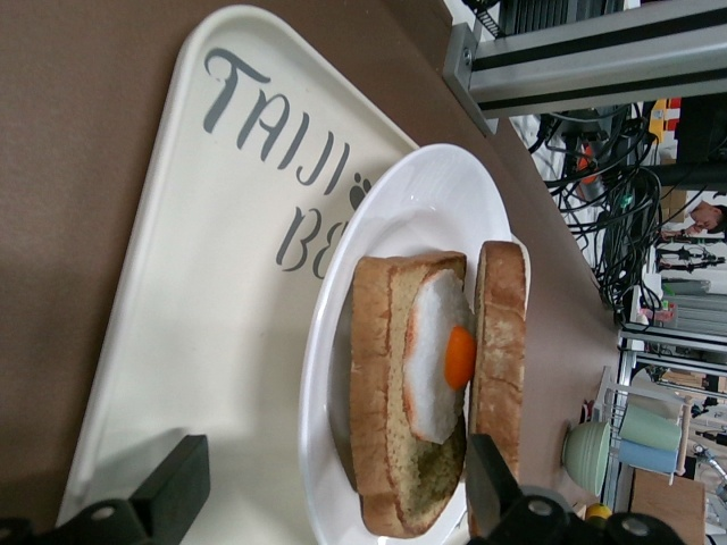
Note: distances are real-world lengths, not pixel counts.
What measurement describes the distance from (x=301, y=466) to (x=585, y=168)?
20.50 inches

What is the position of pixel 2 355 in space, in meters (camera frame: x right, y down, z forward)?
(-0.092, 0.020, 0.110)

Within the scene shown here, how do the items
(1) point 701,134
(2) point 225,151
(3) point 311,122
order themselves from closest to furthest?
(2) point 225,151 < (3) point 311,122 < (1) point 701,134

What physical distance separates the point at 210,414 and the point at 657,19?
296 millimetres

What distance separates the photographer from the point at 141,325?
136 mm

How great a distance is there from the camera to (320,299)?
15.1 cm

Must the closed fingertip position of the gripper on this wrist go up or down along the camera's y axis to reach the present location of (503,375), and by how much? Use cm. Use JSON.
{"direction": "up", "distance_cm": 2.0}

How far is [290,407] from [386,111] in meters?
0.159

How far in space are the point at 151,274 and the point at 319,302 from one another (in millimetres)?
54

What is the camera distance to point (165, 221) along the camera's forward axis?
139mm

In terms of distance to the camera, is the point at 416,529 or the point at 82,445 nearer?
the point at 82,445

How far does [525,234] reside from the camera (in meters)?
0.452

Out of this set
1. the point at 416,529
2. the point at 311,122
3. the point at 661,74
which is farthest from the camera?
the point at 661,74

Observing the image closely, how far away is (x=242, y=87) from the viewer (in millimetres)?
159

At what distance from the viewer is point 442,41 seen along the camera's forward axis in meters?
0.279

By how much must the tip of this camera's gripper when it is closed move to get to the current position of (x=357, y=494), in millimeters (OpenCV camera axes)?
(6, 40, 41)

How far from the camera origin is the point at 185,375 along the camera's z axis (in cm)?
15.0

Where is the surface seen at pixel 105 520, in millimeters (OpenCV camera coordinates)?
(-60, 56, 101)

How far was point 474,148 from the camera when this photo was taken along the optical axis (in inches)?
13.01

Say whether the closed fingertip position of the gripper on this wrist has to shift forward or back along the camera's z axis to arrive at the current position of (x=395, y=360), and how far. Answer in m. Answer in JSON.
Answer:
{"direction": "forward", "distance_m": 0.030}

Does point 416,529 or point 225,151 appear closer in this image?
point 225,151

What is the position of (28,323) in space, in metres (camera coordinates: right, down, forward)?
(-0.088, 0.012, 0.114)

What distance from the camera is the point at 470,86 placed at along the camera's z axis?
0.964 feet

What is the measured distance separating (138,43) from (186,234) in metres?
0.058

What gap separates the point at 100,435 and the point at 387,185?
0.132 meters

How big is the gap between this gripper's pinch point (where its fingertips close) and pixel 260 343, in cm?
5.0

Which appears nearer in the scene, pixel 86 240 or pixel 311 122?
pixel 86 240
